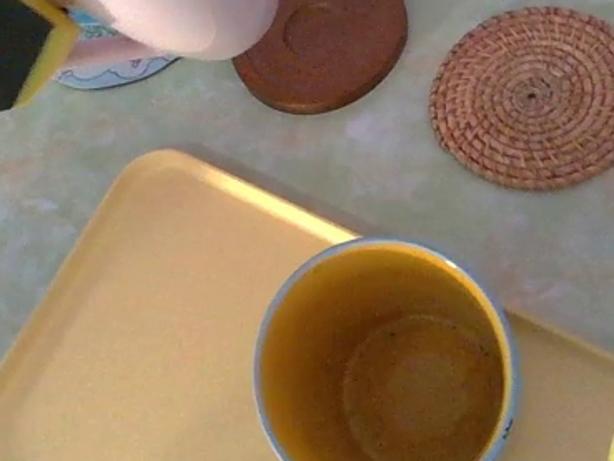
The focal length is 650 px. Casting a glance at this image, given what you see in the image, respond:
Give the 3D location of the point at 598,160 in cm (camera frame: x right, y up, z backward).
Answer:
(14.3, 3.5, -32.2)

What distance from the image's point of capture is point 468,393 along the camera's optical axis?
300 mm

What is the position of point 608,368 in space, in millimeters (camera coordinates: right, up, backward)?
(130, -60, -290)

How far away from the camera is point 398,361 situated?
12.32 inches

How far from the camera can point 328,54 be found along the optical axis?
38.2cm

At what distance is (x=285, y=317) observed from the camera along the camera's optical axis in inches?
9.06

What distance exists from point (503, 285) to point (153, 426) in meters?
0.19

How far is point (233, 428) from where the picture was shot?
1.095 ft

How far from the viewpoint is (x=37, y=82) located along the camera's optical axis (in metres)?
0.22

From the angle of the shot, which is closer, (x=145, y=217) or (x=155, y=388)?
(x=155, y=388)

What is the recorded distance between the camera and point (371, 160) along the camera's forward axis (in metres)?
0.36

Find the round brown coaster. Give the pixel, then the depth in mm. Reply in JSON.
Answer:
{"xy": [325, 32], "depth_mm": 389}

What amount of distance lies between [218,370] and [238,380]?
13 millimetres

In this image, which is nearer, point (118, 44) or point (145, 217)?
point (118, 44)

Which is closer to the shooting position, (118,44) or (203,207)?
(118,44)

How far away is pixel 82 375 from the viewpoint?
0.37m

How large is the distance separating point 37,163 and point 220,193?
0.486ft

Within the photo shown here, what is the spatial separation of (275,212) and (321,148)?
0.152 feet
